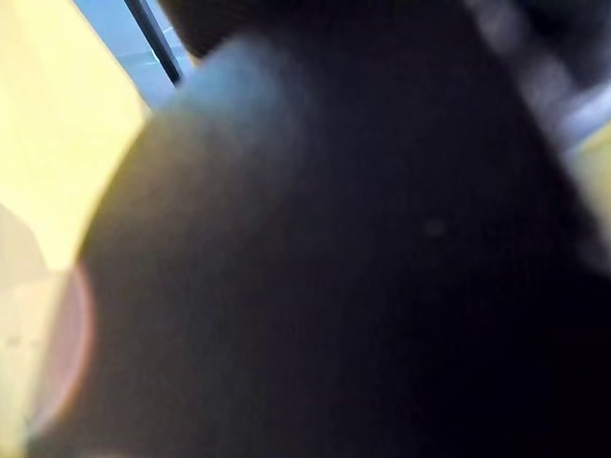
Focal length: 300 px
pixel (361, 97) depth: 4.8 centimeters
camera range to pixel (344, 111): 4.9 centimeters
pixel (104, 220) distance from viewpoint: 6.6 centimeters
pixel (32, 350) camera depth: 13.9 centimeters
pixel (413, 30) depth from viewpoint: 4.4 centimeters
pixel (245, 360) distance from lens: 4.5 centimeters
